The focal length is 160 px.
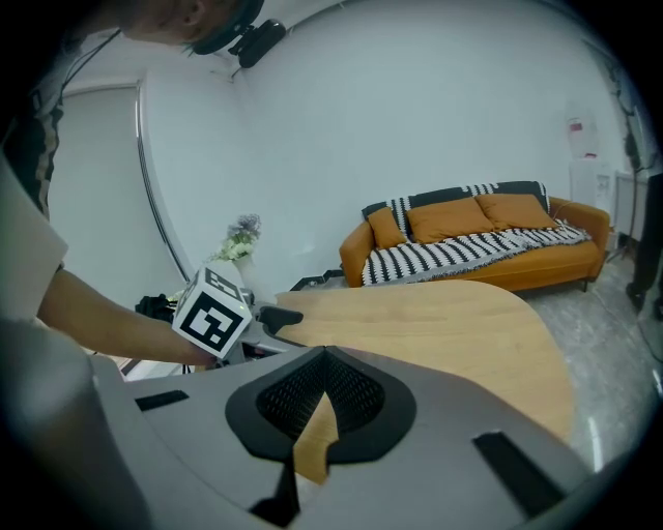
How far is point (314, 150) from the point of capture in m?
1.185

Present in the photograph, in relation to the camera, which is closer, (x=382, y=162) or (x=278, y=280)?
(x=382, y=162)

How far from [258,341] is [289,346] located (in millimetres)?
42

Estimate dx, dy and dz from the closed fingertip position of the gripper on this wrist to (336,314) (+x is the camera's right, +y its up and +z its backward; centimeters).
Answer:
(3.3, -8.4, -35.3)

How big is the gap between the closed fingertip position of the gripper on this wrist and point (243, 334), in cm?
10.8

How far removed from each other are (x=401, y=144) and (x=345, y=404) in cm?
145.4

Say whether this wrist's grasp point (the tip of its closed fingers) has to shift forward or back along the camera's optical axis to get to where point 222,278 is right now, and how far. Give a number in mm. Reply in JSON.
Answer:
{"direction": "forward", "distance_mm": 72}

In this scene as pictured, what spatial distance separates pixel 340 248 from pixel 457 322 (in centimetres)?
64.2

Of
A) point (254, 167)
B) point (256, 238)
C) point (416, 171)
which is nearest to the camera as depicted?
point (256, 238)

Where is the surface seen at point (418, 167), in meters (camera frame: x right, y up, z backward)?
(0.693, 0.780, -0.979)

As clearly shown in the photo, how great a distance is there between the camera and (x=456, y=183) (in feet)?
3.005

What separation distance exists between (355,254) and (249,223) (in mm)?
536

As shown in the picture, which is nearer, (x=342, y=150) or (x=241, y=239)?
(x=241, y=239)

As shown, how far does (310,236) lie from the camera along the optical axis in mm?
1598

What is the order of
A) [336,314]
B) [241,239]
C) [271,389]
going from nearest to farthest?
[271,389] < [336,314] < [241,239]

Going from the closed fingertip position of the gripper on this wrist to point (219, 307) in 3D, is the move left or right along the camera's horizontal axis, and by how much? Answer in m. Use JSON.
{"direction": "left", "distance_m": 0.101}

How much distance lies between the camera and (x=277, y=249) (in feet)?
4.928

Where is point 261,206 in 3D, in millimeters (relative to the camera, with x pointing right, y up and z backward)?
(-620, 587, -1356)

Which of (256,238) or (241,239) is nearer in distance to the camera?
(241,239)

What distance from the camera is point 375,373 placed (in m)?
0.070

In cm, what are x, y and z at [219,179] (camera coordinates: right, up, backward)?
(-84.5, 69.8, -98.3)

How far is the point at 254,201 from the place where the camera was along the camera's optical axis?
128.4 centimetres

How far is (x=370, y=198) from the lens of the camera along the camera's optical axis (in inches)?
48.50

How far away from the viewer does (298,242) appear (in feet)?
5.492

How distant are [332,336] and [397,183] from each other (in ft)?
4.072

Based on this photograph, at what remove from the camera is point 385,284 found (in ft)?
2.524

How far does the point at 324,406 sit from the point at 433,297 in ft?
1.207
